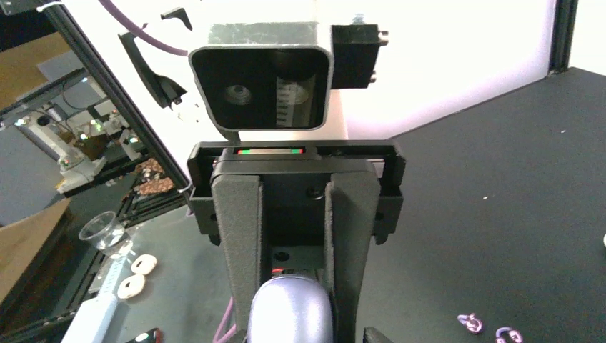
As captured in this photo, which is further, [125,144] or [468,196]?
[125,144]

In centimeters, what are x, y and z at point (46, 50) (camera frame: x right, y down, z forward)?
(-283.5, -137.1, 343.4)

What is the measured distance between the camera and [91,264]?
0.800m

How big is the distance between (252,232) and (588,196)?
1.864 feet

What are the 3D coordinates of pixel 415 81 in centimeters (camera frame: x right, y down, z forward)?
(28.9, -22.6, 76.8)

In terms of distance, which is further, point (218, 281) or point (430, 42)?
point (430, 42)

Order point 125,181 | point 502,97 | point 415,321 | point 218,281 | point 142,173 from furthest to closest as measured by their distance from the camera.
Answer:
point 125,181 > point 142,173 > point 502,97 > point 218,281 > point 415,321

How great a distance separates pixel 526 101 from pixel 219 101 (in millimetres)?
799

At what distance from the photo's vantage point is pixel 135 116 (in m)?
0.693

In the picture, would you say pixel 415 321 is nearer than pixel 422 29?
Yes

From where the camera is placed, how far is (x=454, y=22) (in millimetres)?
702

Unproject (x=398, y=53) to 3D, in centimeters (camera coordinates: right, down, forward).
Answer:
(23.2, -28.0, 72.3)

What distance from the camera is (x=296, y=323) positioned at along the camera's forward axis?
9.2 centimetres

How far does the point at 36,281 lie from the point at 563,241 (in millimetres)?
2762

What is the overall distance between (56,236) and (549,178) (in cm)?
290.4

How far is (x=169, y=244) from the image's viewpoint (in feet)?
2.428

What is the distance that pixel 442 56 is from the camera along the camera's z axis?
2.431 ft

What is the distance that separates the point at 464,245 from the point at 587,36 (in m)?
0.628

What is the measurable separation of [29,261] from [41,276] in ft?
0.471

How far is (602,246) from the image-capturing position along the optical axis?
402mm

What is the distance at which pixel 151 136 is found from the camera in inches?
28.58

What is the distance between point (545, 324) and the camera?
0.359m

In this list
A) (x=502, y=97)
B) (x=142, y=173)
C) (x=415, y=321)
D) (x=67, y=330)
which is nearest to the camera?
(x=415, y=321)
